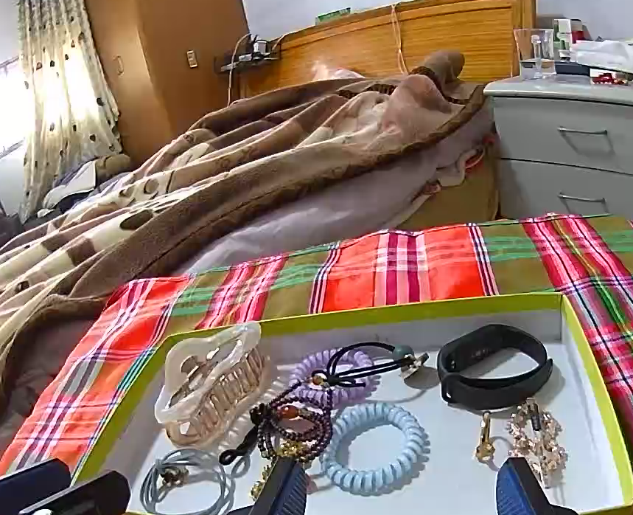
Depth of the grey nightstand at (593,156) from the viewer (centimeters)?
~74.1 centimeters
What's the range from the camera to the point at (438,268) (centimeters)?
~35.3 centimeters
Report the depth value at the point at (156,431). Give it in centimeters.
~27.6 centimeters
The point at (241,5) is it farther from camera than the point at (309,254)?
Yes
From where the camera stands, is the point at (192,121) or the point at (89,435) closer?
The point at (89,435)
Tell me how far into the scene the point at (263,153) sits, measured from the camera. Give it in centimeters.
~114.8 centimeters
